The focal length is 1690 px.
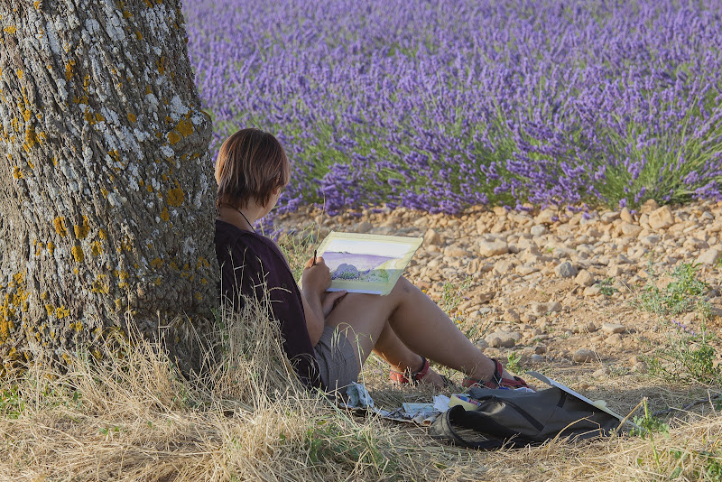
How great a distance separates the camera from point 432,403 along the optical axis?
4.87 m

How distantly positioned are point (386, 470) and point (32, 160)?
3.54 feet

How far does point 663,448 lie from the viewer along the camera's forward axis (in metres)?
3.63

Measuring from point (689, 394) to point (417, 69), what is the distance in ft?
23.9

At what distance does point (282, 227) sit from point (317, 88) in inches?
105

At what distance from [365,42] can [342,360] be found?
366 inches

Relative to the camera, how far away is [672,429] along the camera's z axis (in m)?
4.12

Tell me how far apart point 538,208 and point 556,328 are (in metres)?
2.49

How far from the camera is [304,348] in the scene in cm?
465

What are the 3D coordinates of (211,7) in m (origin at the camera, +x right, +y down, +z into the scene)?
(-1.70, -2.65, 19.22)

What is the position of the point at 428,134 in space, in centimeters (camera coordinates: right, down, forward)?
(38, -60, 951)

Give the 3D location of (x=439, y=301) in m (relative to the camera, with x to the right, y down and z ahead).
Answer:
(0.35, 0.27, 7.47)

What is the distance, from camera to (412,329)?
17.8 feet

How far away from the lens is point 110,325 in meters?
4.10

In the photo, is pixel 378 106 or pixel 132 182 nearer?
pixel 132 182

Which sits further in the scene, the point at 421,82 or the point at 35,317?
the point at 421,82

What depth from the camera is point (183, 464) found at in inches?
143

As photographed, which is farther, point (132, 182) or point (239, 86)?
point (239, 86)

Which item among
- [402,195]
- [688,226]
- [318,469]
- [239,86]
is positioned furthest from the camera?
[239,86]

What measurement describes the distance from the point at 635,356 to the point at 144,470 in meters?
2.76

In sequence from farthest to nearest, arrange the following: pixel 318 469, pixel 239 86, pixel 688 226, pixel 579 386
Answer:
1. pixel 239 86
2. pixel 688 226
3. pixel 579 386
4. pixel 318 469

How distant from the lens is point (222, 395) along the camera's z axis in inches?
167

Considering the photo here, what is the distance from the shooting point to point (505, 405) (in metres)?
4.23
